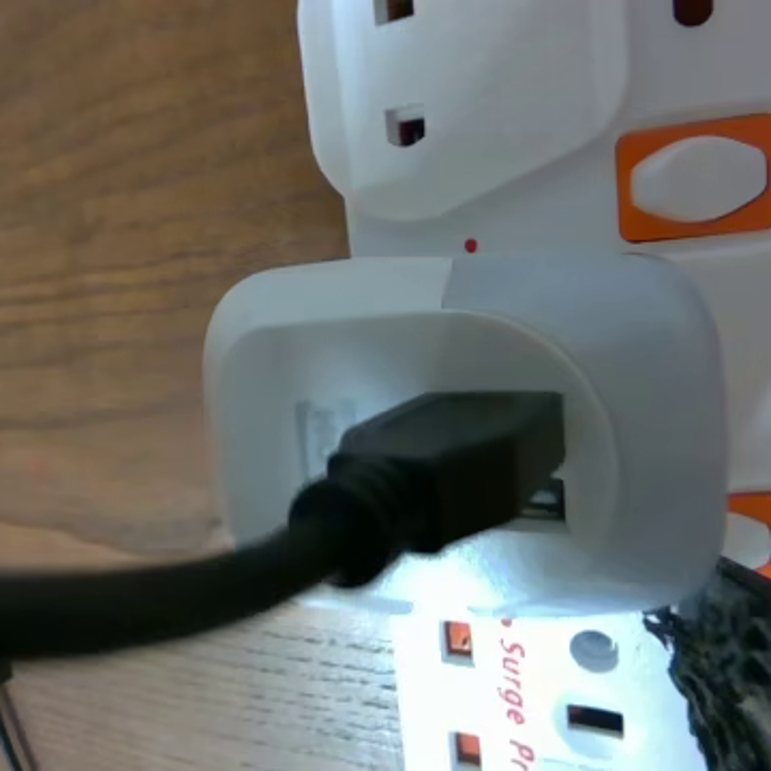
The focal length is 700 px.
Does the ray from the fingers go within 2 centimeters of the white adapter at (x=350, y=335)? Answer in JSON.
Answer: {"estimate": false}
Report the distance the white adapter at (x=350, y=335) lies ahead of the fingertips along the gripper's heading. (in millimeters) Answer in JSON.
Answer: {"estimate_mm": 10}
